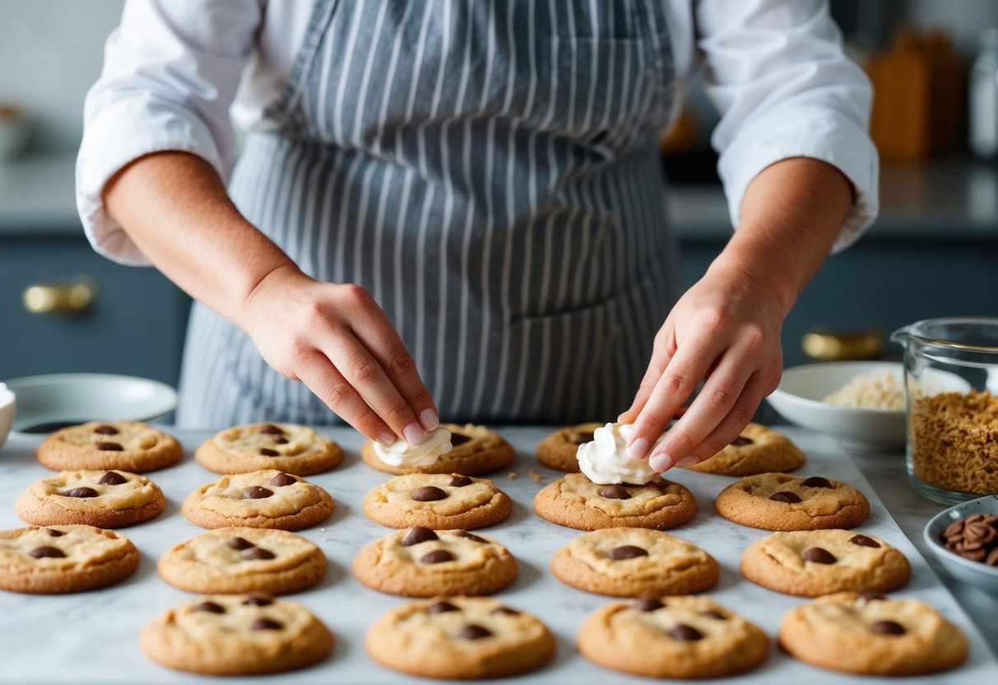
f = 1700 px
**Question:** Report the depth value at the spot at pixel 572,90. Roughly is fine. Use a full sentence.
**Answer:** Seen from the camera, the spot at pixel 572,90 lies at a depth of 4 feet.

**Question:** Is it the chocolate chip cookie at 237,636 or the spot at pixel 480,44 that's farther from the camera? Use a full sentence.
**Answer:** Between the chocolate chip cookie at 237,636 and the spot at pixel 480,44, the more distant from the lens is the spot at pixel 480,44.

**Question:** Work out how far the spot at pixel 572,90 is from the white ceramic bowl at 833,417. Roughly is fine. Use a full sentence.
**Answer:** The white ceramic bowl at 833,417 lies at a distance from the spot at pixel 572,90 of about 1 foot.

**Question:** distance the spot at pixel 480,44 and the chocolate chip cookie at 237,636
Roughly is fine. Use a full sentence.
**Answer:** The distance of the spot at pixel 480,44 from the chocolate chip cookie at 237,636 is about 2 feet.

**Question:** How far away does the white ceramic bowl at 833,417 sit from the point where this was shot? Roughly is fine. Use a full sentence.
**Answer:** Relative to the camera, the white ceramic bowl at 833,417 sits at a depth of 4 feet.

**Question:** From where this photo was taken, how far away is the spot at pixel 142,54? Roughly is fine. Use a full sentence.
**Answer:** The spot at pixel 142,54 is at a depth of 4 feet.

